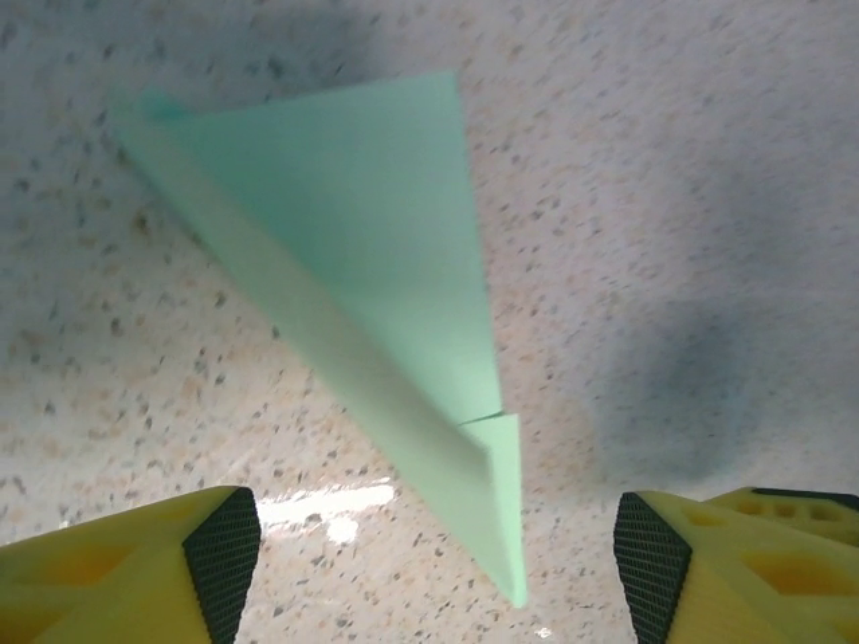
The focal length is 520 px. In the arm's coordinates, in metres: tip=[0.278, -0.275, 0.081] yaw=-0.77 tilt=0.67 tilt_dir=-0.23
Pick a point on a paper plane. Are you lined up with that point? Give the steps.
Paper plane: pixel (363, 282)
Spot straight below the gripper: (302, 410)
Error right in the image ≈ 0.019 m
Error up in the image ≈ 0.036 m
Image right, in the arm's axes = (cos(yaw), sin(yaw)) = (cos(-0.77), sin(-0.77)) = (0.718, -0.696)
Image up, in the arm's axes = (-sin(yaw), cos(yaw)) = (0.696, 0.718)
Move = error right × image right + error up × image up = 0.019 × (0.718, -0.696) + 0.036 × (0.696, 0.718) = (0.039, 0.013) m
Target = tip + move = (0.278, -0.275) + (0.039, 0.013) = (0.317, -0.262) m
Length of the move = √(0.039² + 0.013²) = 0.041 m
Lined up (within 0.02 m)? 0.041 ≥ 0.02, so no
